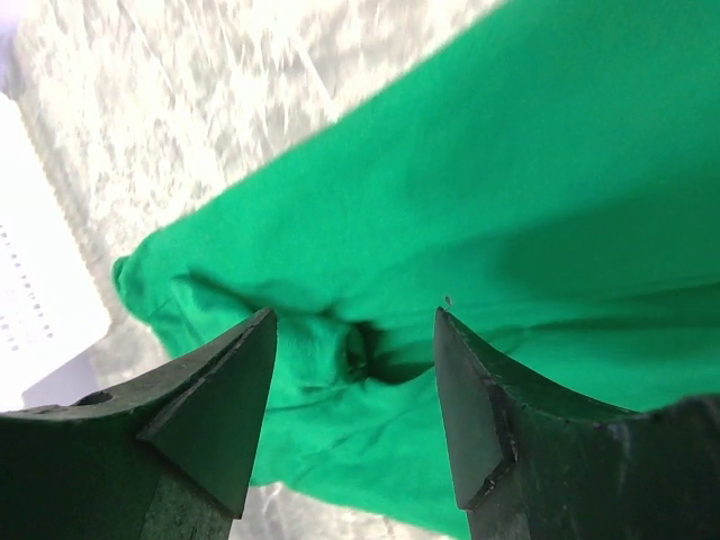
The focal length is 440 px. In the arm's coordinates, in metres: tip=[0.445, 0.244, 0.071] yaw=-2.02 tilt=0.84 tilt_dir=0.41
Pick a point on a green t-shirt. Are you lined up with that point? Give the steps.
Green t-shirt: at (506, 169)
Going straight down, the gripper lands at: (435, 278)
Error right in the image ≈ 0.026 m
Error up in the image ≈ 0.047 m
Image right, in the arm's axes = (cos(yaw), sin(yaw)) = (cos(-2.02), sin(-2.02)) = (-0.434, -0.901)
Image up, in the arm's axes = (-sin(yaw), cos(yaw)) = (0.901, -0.434)
Move = error right · image right + error up · image up = 0.026 · (-0.434, -0.901) + 0.047 · (0.901, -0.434) = (0.031, -0.044) m
Goal = tip + move = (0.445, 0.244) + (0.031, -0.044) = (0.476, 0.200) m
Length of the move = √(0.031² + (-0.044)²) = 0.054 m
Lined up (within 0.02 m)? 0.054 ≥ 0.02, so no
